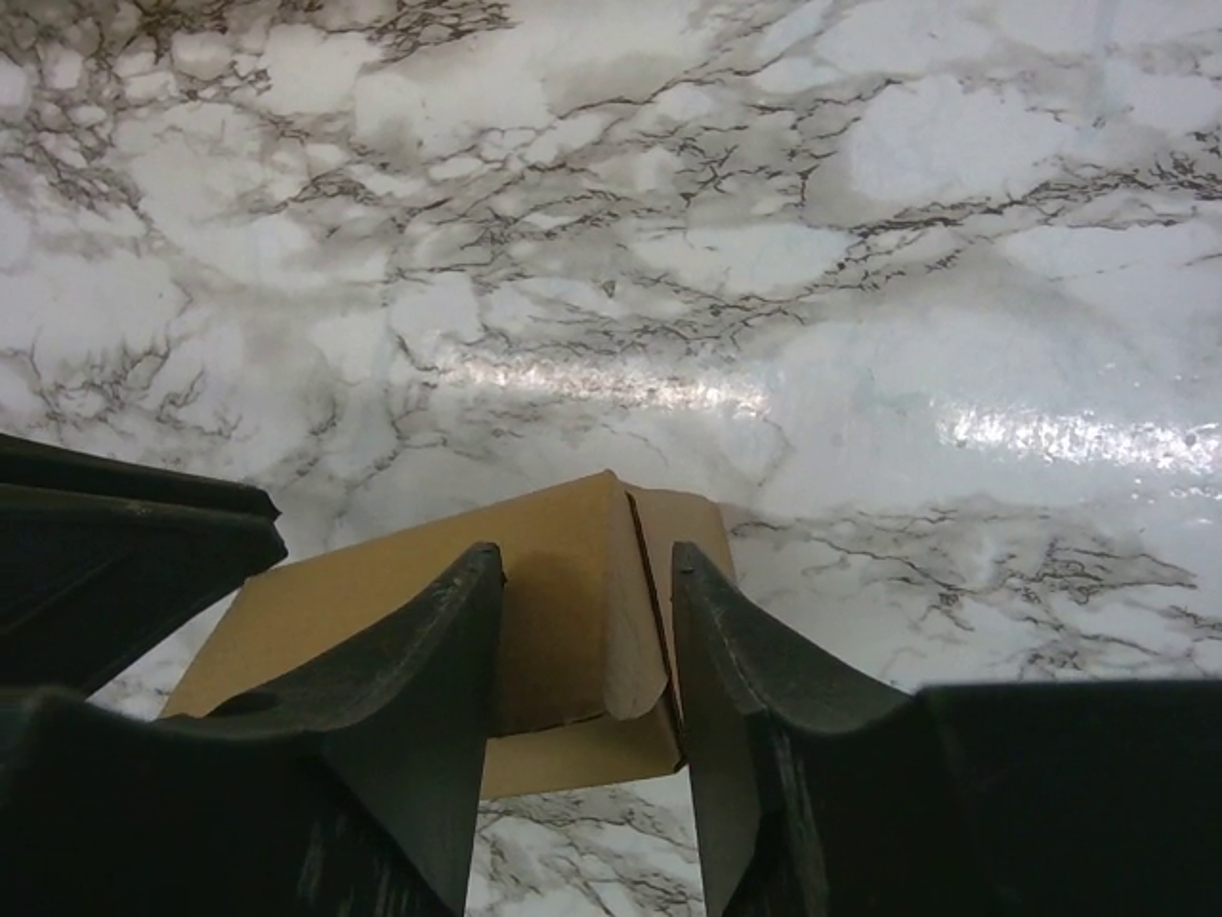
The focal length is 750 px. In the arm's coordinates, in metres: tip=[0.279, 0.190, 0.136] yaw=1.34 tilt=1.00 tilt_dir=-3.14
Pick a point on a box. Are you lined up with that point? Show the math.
Box: at (583, 698)
Going straight down, the gripper lands at: (589, 561)
Gap right in the picture ≈ 0.005 m
Gap up in the picture ≈ -0.023 m
Picture right, in the arm's axes = (cos(yaw), sin(yaw)) = (cos(1.34), sin(1.34)) = (0.229, 0.973)
Picture up, in the arm's axes = (-sin(yaw), cos(yaw)) = (-0.973, 0.229)
Move = gap right · picture right + gap up · picture up = 0.005 · (0.229, 0.973) + (-0.023) · (-0.973, 0.229) = (0.024, 0.000) m
New position = tip + move = (0.279, 0.190) + (0.024, 0.000) = (0.303, 0.190) m
Distance to move = √(0.024² + 0.000²) = 0.024 m
Lined up (within 0.02 m)? 0.024 ≥ 0.02, so no
